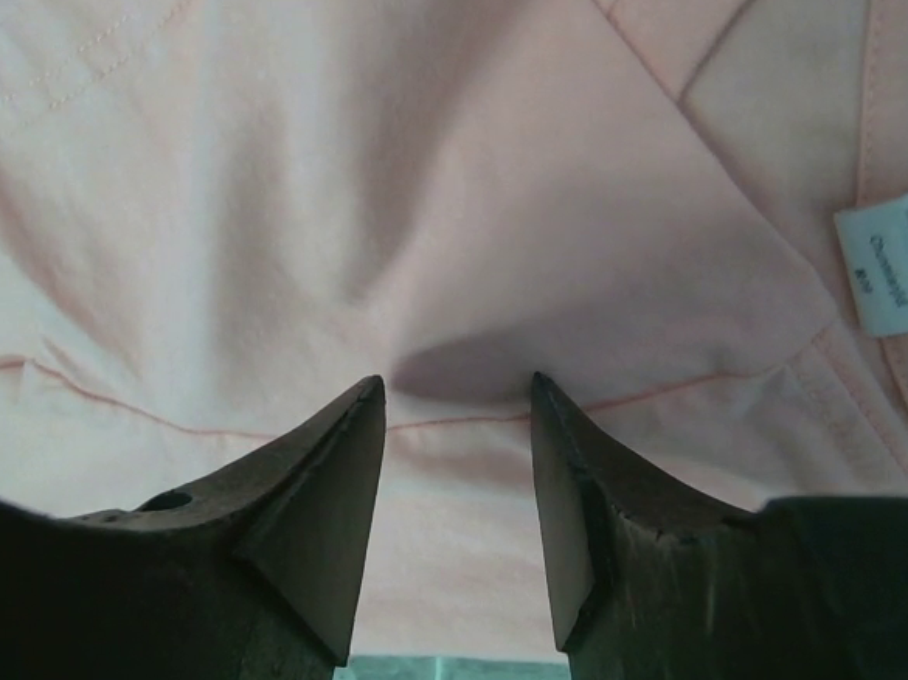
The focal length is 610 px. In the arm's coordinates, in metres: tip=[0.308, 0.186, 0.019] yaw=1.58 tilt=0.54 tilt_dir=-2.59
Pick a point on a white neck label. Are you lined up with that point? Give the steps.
White neck label: pixel (902, 244)
Going straight down, the gripper lands at: (466, 379)
Gap right in the image ≈ 0.087 m
Gap up in the image ≈ 0.044 m
Image right, in the arm's axes = (cos(yaw), sin(yaw)) = (cos(1.58), sin(1.58)) = (-0.009, 1.000)
Image up, in the arm's axes = (-sin(yaw), cos(yaw)) = (-1.000, -0.009)
Move = gap right · image right + gap up · image up = 0.087 · (-0.009, 1.000) + 0.044 · (-1.000, -0.009) = (-0.045, 0.087) m
New position = tip + move = (0.308, 0.186) + (-0.045, 0.087) = (0.263, 0.273) m
Length of the move = √((-0.045)² + 0.087²) = 0.098 m
Lined up (within 0.02 m)? 0.098 ≥ 0.02, so no
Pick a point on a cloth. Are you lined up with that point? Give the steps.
Cloth: pixel (273, 174)
Going straight down, the gripper lands at: (466, 379)
Gap right in the image ≈ -0.048 m
Gap up in the image ≈ 0.049 m
Image right, in the arm's axes = (cos(yaw), sin(yaw)) = (cos(1.58), sin(1.58)) = (-0.009, 1.000)
Image up, in the arm's axes = (-sin(yaw), cos(yaw)) = (-1.000, -0.009)
Move = gap right · image right + gap up · image up = -0.048 · (-0.009, 1.000) + 0.049 · (-1.000, -0.009) = (-0.049, -0.048) m
New position = tip + move = (0.308, 0.186) + (-0.049, -0.048) = (0.259, 0.138) m
Length of the move = √((-0.049)² + (-0.048)²) = 0.069 m
Lined up (within 0.02 m)? 0.069 ≥ 0.02, so no
